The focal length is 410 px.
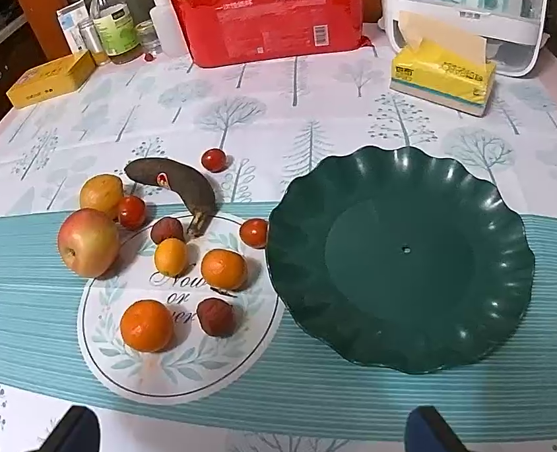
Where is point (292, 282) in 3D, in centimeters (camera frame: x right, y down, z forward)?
(1.2, 4.7, 32.8)

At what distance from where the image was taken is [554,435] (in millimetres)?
231

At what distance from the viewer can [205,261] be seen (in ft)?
1.115

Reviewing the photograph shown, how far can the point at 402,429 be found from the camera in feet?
0.844

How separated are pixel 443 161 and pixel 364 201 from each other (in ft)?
0.321

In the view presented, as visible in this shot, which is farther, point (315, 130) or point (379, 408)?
point (315, 130)

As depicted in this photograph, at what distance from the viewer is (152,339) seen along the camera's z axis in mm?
303

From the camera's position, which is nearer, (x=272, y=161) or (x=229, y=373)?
(x=229, y=373)

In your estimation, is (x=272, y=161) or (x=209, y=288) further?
(x=272, y=161)

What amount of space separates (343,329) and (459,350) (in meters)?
0.092

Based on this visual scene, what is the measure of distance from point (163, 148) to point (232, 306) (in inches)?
10.47

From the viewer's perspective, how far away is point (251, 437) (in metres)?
0.267

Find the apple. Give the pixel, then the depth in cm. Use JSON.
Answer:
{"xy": [88, 242], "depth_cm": 35.0}

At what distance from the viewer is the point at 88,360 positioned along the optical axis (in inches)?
12.71

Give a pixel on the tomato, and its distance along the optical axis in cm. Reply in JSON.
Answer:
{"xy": [131, 211], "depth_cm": 40.8}

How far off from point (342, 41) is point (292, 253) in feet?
1.442

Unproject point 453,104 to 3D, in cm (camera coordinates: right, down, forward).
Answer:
(23.6, -17.3, 49.6)

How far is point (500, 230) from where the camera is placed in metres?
0.343

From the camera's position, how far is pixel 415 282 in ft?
1.083
